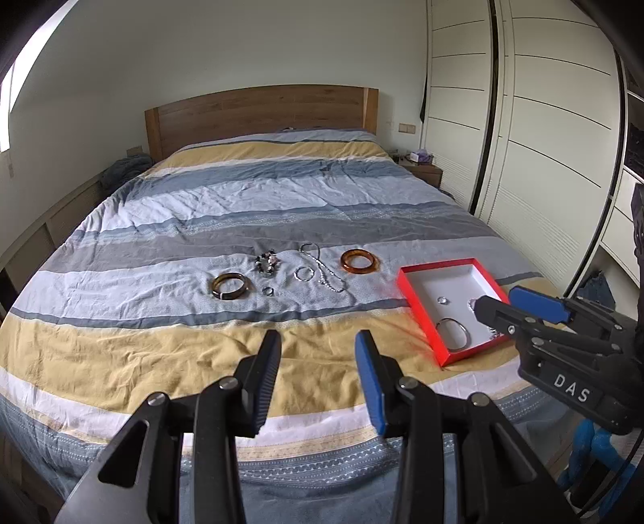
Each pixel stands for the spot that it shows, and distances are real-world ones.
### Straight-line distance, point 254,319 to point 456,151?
About 187.0 cm.

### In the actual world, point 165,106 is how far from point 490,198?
About 243.8 cm.

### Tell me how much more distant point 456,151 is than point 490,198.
About 20.8 cm.

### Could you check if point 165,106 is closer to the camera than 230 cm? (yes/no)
Yes.

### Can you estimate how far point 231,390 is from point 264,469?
About 22.4 cm.

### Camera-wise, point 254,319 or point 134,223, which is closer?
Point 254,319.

